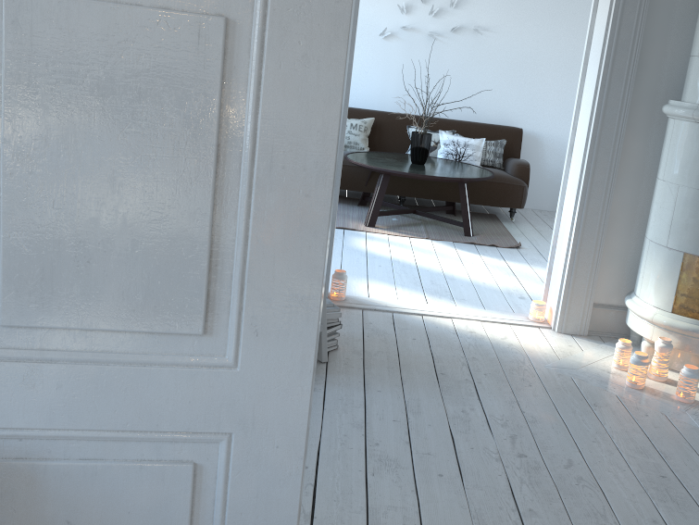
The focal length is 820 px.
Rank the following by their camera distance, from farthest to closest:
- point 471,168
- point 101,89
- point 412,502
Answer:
point 471,168 → point 412,502 → point 101,89

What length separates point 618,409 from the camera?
3596 millimetres

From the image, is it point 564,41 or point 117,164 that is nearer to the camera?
point 117,164

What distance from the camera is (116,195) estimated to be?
4.07ft

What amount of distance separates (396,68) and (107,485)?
7.19m

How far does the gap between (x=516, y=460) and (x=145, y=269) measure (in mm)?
2122

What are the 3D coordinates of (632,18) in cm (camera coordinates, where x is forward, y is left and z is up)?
(413, -145, 125)

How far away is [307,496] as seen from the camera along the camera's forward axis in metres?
2.66

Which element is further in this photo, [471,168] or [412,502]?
[471,168]

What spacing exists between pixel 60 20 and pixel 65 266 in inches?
14.1

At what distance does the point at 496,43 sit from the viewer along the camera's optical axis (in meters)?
8.06

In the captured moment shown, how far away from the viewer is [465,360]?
3.99 metres

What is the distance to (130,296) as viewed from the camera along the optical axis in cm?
129

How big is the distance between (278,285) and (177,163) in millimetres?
247

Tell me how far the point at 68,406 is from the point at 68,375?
0.05 m

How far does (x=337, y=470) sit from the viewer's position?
2.84 metres

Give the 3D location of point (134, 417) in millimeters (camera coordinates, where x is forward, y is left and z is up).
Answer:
(1339, 344, -248)

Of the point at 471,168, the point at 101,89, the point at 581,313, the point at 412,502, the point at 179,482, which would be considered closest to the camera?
the point at 101,89

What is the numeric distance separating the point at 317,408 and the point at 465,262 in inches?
113

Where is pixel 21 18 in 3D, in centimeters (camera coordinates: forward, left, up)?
(116, 46, 34)

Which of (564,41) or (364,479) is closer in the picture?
(364,479)

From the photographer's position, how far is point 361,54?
810cm

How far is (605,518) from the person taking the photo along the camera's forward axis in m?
2.71
